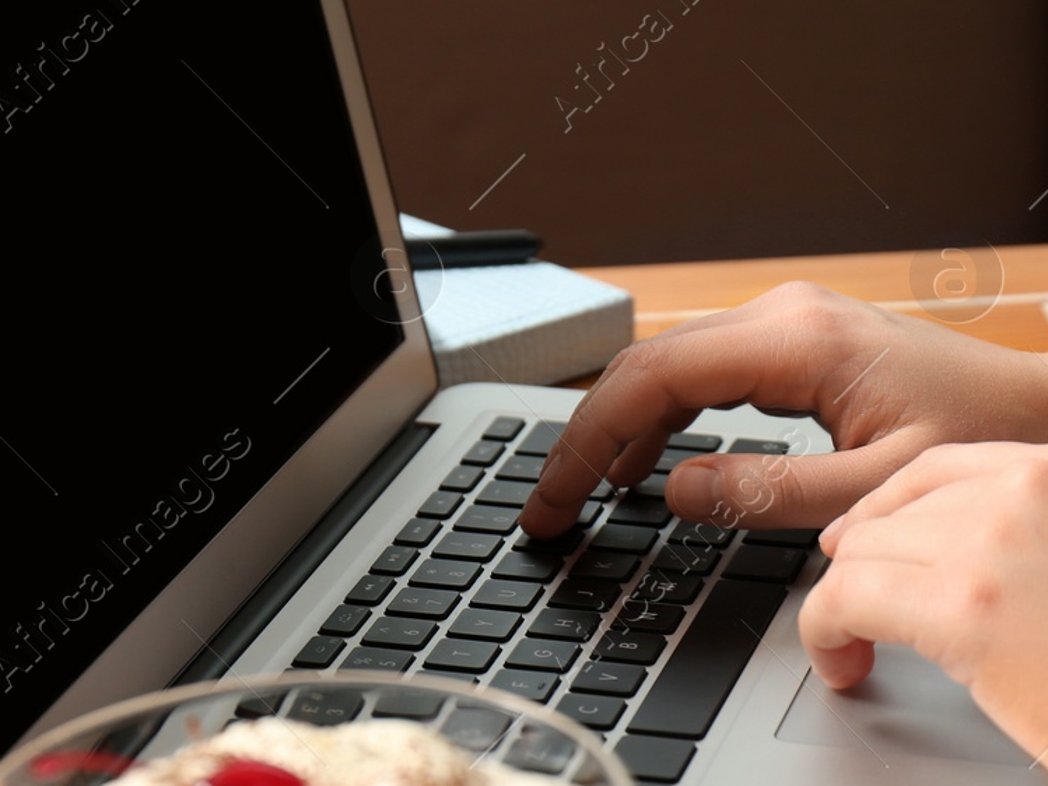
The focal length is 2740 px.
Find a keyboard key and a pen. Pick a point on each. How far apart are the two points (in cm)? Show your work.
Keyboard key: at (707, 660), depth ≈ 63.2 cm
Pen: at (472, 251), depth ≈ 87.9 cm
Difference in the image plane ≈ 14.2 cm
Depth difference = 87.9 - 63.2 = 24.7 cm
Straight-line distance = √(difference in the image plane² + depth difference²) = √(14.2² + 24.7²) = 28.5 cm
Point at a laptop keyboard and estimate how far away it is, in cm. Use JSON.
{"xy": [560, 610], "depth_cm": 66.0}
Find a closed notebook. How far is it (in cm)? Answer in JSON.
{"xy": [517, 319], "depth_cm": 81.3}
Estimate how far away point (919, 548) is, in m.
0.60
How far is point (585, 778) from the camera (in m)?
0.48
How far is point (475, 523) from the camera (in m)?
0.70
